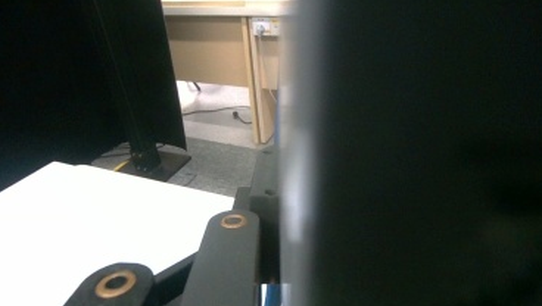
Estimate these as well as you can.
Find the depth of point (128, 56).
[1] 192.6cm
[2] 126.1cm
2
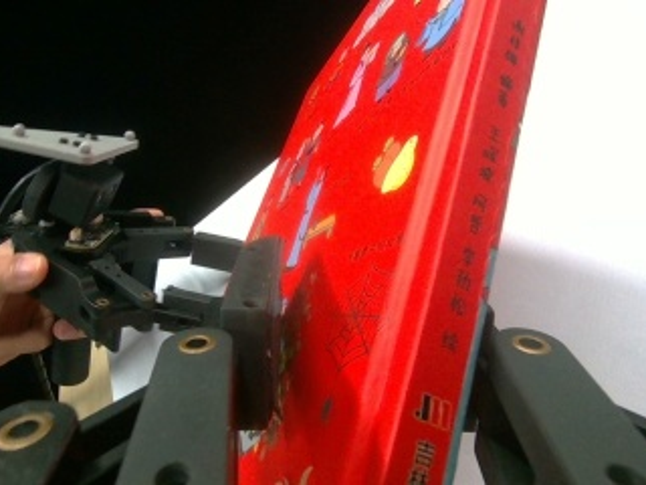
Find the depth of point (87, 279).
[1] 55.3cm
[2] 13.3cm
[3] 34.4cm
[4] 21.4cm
4
